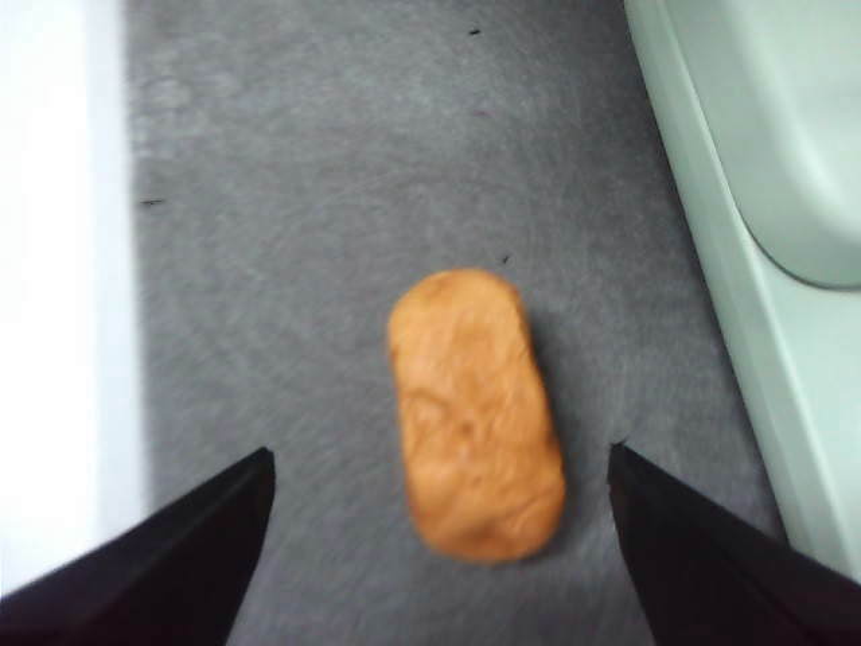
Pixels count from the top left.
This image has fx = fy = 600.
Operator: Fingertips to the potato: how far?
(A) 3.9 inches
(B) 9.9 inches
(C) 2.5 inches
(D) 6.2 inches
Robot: (C) 2.5 inches
